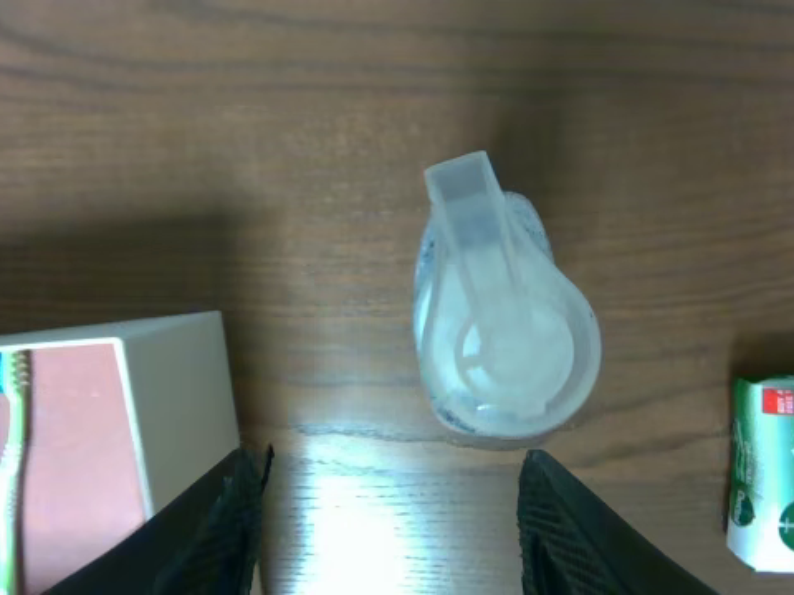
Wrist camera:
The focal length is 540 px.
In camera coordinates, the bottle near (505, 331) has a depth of 0.102 m.
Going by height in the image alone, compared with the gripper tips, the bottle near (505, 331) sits higher.
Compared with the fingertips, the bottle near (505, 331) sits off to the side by 0.022 m to the right.
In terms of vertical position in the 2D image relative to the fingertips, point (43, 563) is further down.
